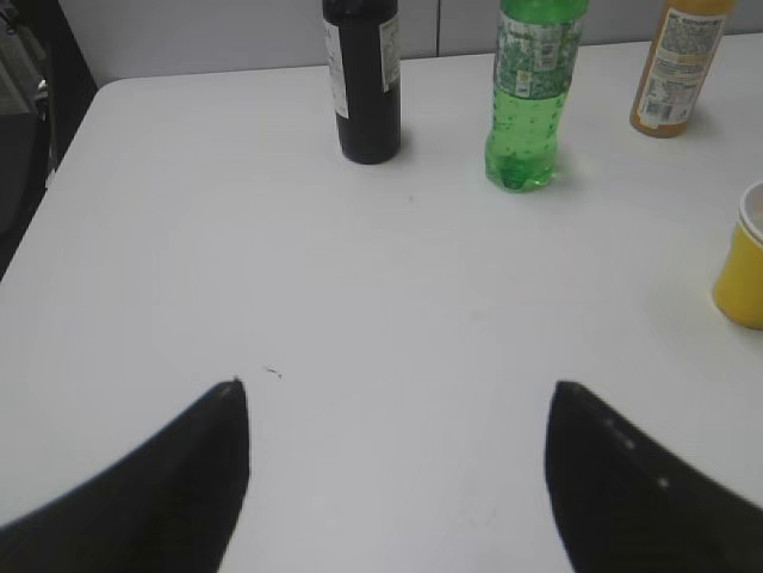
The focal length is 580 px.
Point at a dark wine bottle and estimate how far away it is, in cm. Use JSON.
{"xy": [363, 78], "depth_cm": 46.5}
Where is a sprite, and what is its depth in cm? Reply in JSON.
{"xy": [527, 90], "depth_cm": 42.1}
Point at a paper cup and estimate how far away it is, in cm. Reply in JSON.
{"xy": [744, 257], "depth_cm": 35.8}
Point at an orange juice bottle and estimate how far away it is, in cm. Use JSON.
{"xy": [677, 71], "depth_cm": 48.7}
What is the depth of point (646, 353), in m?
0.376
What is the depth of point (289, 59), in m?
0.644
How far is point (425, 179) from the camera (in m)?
0.505
